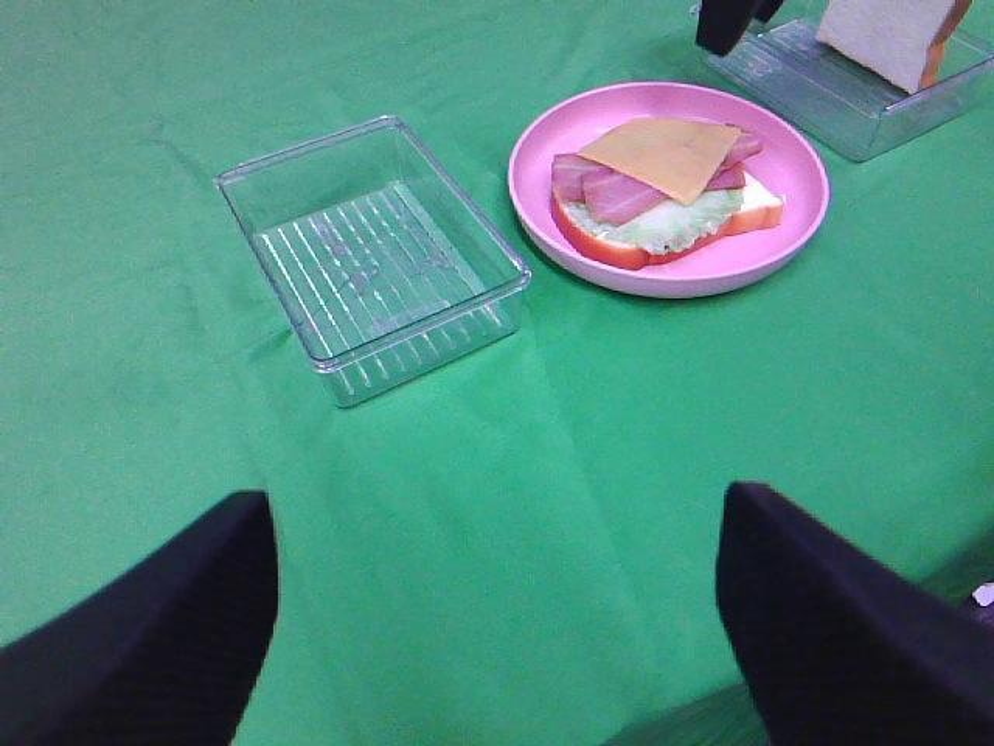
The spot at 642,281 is 0.024 meters above the table.
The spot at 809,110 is 0.016 meters above the table.
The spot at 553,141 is 0.019 meters above the table.
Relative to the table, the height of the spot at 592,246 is 0.017 meters.
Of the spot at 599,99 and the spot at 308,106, the spot at 308,106 is lower.
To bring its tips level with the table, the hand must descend 0.243 meters.
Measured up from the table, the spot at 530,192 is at 0.016 meters.
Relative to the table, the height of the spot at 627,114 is 0.018 meters.
